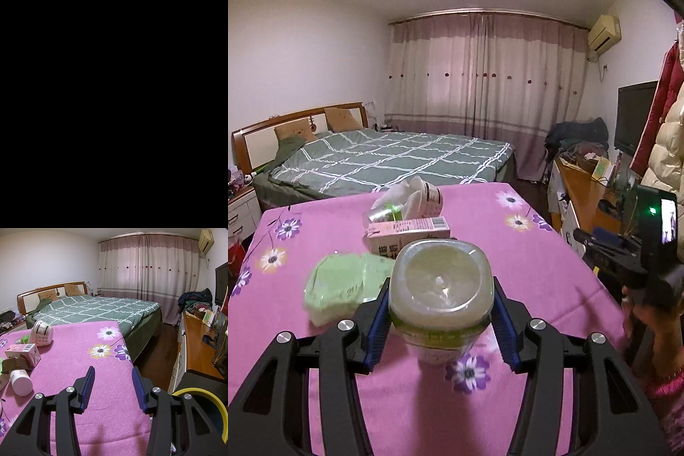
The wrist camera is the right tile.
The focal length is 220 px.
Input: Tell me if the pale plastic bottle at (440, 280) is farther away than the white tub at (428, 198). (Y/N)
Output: N
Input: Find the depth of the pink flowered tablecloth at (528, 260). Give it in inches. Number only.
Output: 13.6
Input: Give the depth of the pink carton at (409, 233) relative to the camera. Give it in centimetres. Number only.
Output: 30.4
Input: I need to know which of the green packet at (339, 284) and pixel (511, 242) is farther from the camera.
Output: pixel (511, 242)
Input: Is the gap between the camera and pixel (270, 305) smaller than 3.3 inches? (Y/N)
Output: N
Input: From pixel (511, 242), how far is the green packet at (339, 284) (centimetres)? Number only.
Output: 29.5
